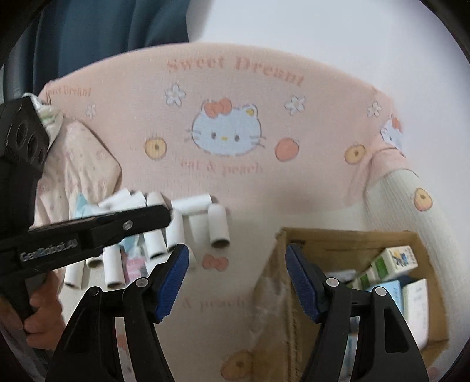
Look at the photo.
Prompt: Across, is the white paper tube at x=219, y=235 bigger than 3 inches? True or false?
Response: false

